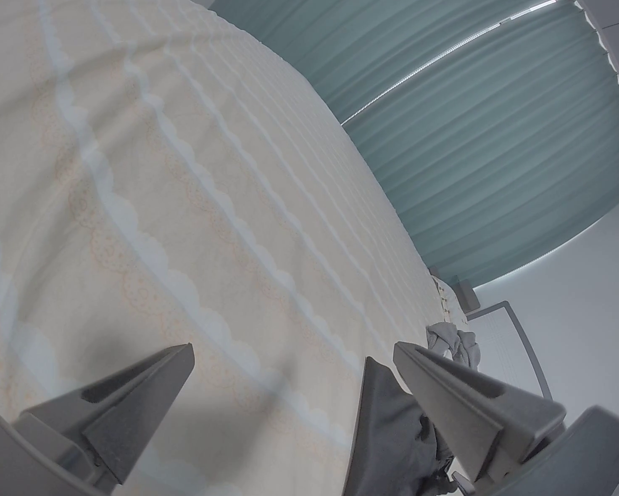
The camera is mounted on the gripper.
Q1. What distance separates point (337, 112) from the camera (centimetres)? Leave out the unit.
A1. 138.0

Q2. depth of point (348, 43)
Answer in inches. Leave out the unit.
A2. 44.4

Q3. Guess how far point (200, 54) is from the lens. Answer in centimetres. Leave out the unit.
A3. 23.5

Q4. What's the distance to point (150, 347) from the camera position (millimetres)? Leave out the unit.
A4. 85

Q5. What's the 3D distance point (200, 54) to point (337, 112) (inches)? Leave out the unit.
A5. 54.0

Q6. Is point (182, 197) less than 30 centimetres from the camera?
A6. Yep.

